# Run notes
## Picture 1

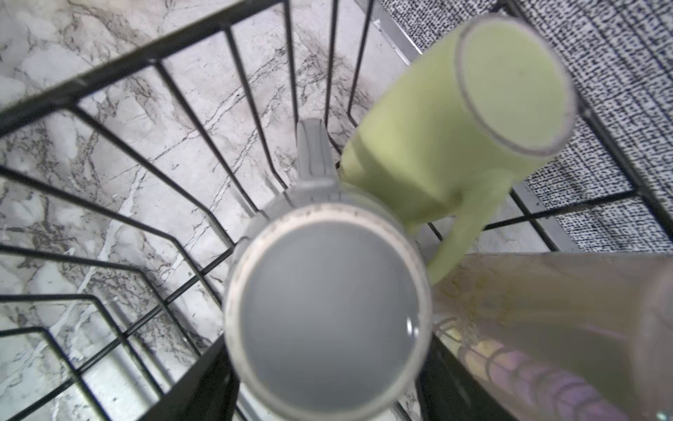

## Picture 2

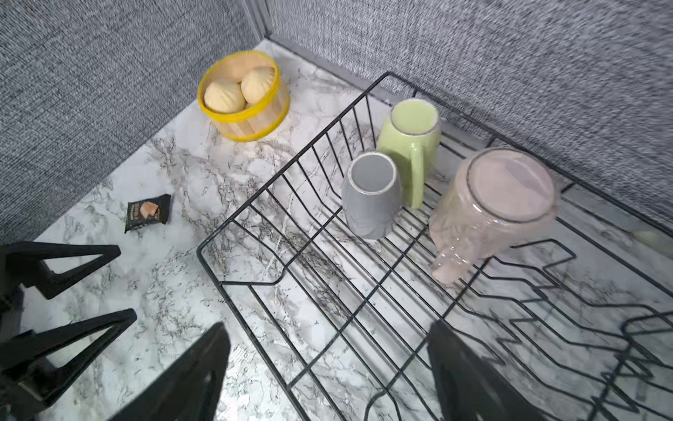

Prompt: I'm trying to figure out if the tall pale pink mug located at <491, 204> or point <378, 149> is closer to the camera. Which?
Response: the tall pale pink mug located at <491, 204>

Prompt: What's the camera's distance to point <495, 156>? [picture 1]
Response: 8 cm

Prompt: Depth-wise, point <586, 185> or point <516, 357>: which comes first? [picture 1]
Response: point <516, 357>

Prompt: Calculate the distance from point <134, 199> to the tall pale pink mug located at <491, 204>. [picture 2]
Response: 59 cm

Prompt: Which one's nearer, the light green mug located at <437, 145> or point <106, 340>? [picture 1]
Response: the light green mug located at <437, 145>

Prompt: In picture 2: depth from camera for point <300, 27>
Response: 54 cm

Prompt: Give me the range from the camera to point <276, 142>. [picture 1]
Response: 20 cm

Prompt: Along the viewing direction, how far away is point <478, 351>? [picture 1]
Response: 12 cm

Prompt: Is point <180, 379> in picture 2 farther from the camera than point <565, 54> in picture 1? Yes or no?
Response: no

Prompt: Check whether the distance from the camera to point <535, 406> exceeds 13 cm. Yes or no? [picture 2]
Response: yes

